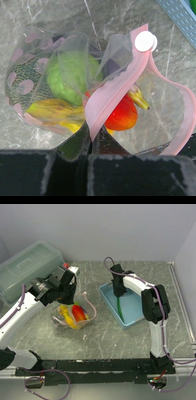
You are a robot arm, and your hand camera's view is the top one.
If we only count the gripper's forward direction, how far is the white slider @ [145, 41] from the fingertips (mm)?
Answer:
That'd be 36 mm.
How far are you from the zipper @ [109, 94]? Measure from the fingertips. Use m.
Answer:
Distance is 0.040 m.
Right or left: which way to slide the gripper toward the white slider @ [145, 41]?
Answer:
Right, as far as I can tell.
